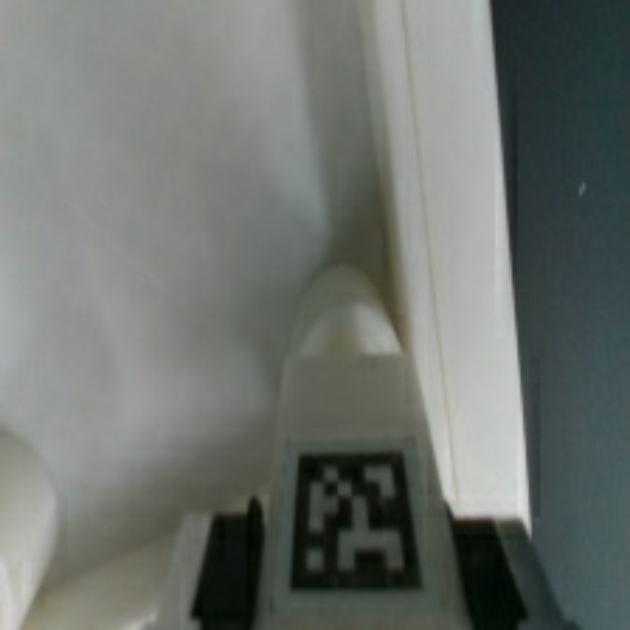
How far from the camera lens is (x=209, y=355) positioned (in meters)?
0.143

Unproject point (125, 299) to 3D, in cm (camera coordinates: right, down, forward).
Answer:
(-6.0, -0.2, 13.8)

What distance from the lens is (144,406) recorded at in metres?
0.144

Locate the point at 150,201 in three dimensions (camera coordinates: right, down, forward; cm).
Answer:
(-5.1, -1.9, 13.4)

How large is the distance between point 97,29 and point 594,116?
0.152 m

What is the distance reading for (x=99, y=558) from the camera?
0.493 ft

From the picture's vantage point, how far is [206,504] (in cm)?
15.1

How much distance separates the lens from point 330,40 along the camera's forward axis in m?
0.131

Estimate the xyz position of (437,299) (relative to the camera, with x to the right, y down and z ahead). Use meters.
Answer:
(0.031, -0.002, 0.116)

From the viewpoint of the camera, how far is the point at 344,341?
11.8 centimetres

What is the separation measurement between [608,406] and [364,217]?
0.320 ft

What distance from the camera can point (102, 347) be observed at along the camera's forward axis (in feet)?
0.459

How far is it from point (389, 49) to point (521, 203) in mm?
64

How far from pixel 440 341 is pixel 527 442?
0.201ft

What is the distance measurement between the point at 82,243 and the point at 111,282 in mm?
10

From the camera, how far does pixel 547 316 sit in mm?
151

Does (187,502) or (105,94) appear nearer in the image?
(105,94)

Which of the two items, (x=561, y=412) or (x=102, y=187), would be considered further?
(x=561, y=412)

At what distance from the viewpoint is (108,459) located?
14.6 centimetres

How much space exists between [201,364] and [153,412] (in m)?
0.018
